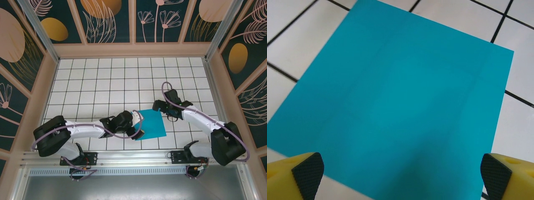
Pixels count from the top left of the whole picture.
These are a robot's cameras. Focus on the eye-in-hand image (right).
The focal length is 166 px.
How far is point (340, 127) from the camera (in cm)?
14.4
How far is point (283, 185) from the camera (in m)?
0.064
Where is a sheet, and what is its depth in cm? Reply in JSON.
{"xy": [400, 104], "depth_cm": 15.5}
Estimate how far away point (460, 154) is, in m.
0.143
